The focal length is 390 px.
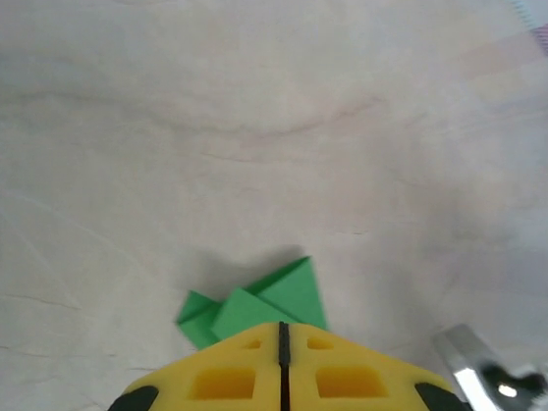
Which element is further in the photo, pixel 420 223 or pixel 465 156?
pixel 465 156

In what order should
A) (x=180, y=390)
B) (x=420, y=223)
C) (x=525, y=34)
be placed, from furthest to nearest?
(x=525, y=34)
(x=420, y=223)
(x=180, y=390)

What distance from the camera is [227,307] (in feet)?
0.536

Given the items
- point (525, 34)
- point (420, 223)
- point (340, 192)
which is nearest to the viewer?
point (340, 192)

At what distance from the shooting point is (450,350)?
0.713ft

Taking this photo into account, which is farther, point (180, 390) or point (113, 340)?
point (113, 340)

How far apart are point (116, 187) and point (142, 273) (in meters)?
0.037

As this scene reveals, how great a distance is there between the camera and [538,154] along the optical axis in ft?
1.675

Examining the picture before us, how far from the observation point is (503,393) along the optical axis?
0.191 meters

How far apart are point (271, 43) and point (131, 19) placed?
0.080 metres

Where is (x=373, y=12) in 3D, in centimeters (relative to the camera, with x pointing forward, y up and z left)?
(28.2, 14.4, -7.4)

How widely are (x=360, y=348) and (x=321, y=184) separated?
164 millimetres

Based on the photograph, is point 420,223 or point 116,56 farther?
point 420,223

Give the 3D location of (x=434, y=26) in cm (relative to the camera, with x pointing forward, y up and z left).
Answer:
(34.4, 16.3, -14.7)

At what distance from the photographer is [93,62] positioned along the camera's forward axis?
155 millimetres

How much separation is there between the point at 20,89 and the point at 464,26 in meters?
0.406

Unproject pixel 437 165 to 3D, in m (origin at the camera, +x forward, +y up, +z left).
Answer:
(0.328, 0.035, -0.141)

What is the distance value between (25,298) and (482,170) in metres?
0.398

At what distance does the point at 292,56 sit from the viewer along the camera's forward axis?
227 mm

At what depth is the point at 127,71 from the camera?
0.164m

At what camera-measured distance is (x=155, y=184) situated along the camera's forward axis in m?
0.168

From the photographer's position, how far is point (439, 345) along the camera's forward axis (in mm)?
231

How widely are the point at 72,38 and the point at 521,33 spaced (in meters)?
0.576
